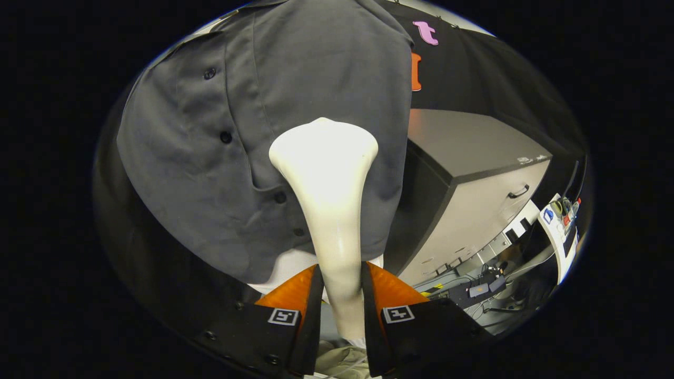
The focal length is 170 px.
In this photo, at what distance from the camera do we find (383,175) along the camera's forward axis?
0.218m

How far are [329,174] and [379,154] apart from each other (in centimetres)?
9.8

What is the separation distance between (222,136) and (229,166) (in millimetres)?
43

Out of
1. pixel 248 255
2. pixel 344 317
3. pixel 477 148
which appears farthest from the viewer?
pixel 248 255

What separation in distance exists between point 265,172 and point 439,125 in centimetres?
32.7

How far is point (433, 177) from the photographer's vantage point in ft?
0.624

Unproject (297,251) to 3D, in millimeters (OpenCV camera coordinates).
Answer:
(-73, 106, 267)

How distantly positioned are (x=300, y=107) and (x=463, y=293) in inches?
43.81

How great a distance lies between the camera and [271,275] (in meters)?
0.291

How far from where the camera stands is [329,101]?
0.154 metres

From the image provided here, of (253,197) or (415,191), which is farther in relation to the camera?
(415,191)

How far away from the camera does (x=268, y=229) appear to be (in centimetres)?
22.3

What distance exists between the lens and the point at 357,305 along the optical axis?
119mm

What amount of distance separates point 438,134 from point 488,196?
148mm

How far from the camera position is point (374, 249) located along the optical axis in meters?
0.296

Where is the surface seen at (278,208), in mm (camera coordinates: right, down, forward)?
(-81, 17, 211)

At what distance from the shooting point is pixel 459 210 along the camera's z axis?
0.214m

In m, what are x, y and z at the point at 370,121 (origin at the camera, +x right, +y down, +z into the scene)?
(0.032, -0.094, 0.171)

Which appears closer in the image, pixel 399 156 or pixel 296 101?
pixel 296 101

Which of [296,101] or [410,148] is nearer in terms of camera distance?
[296,101]

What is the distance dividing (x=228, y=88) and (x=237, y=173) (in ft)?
0.383

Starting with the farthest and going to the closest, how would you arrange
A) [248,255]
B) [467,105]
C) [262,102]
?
[467,105] → [248,255] → [262,102]

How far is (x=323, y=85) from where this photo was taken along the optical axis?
141mm
